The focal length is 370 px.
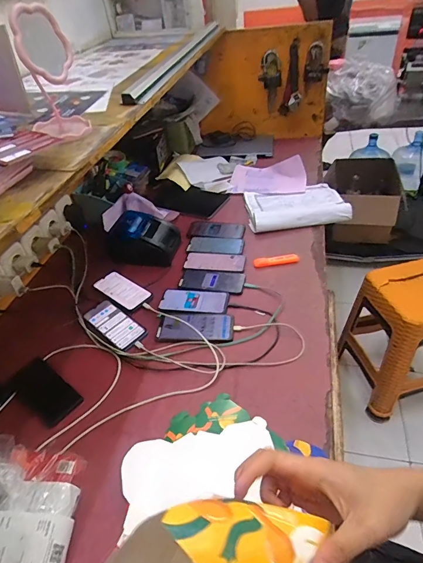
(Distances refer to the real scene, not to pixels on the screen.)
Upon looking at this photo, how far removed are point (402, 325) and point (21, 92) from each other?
4.084 feet

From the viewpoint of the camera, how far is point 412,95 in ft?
7.00

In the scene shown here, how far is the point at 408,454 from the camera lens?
1.41 meters

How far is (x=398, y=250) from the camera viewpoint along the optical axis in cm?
224.4

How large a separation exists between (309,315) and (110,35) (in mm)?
1395

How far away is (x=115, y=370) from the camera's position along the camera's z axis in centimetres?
77.6

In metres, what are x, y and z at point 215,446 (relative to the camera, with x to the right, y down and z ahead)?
(0.006, 0.275, 0.615)

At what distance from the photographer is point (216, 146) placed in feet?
5.50

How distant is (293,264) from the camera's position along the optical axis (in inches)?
39.24

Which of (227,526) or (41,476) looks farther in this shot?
(41,476)

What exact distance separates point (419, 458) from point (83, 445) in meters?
1.33

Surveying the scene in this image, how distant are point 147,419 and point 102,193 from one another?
2.642 feet

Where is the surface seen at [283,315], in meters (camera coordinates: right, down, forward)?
(0.166, 0.079, 0.846)

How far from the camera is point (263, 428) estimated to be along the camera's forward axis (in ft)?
2.07

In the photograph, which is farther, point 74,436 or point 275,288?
point 275,288

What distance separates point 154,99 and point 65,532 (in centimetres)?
80.8

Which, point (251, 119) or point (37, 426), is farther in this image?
point (251, 119)

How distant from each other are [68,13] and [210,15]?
571 millimetres

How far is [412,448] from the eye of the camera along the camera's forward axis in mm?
1420

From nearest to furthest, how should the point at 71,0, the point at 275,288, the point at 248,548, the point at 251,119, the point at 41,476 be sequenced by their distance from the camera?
the point at 248,548, the point at 41,476, the point at 275,288, the point at 71,0, the point at 251,119

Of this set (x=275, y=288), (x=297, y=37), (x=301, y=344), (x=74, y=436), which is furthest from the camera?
(x=297, y=37)

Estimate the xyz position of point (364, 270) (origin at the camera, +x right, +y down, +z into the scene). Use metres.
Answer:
(0.924, -0.065, 2.225)

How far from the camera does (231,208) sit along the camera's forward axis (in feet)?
4.00
